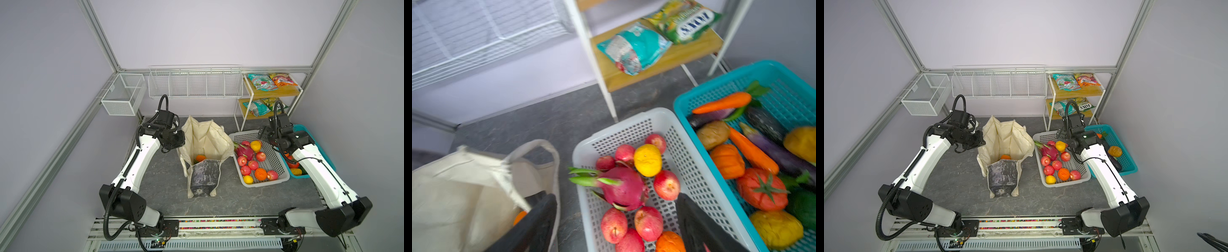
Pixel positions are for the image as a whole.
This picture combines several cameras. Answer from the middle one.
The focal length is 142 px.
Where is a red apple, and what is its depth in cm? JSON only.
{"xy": [666, 185], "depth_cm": 31.6}
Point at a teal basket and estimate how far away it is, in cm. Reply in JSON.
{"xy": [722, 82], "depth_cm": 34.5}
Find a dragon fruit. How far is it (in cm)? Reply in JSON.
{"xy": [623, 188], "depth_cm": 29.8}
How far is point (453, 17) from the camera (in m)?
0.34
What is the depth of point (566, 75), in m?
0.55
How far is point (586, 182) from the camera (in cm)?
30.2
